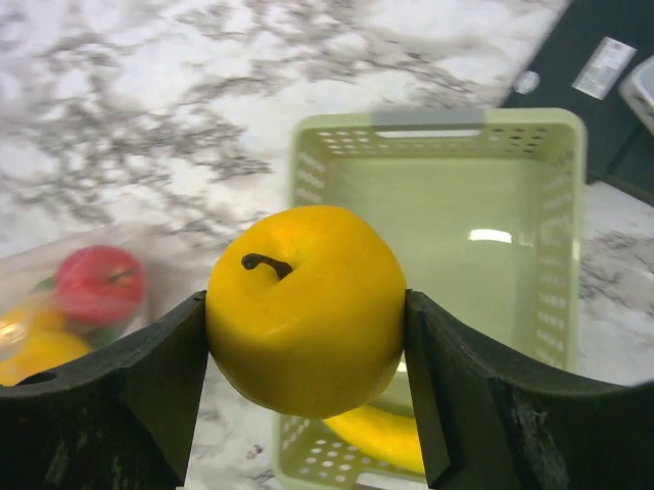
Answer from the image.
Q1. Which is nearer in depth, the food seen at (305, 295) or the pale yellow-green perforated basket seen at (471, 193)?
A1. The food is closest.

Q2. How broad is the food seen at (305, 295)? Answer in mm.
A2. Approximately 62 mm.

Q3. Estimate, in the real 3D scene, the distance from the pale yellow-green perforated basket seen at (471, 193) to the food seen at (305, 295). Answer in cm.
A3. My estimate is 28.3 cm.

